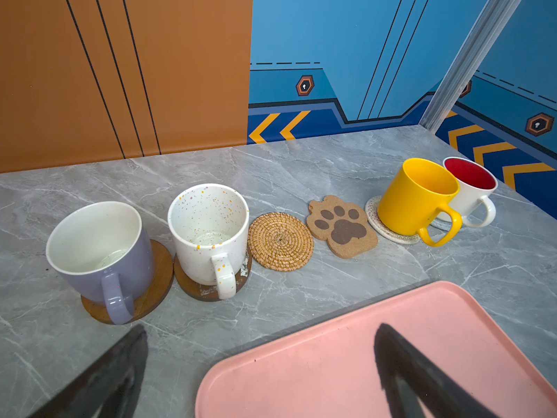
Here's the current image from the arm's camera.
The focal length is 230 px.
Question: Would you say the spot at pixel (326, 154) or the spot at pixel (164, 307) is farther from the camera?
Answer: the spot at pixel (326, 154)

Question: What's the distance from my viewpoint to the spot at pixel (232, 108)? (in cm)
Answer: ~50.6 cm

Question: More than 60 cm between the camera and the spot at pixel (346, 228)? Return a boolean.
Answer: false

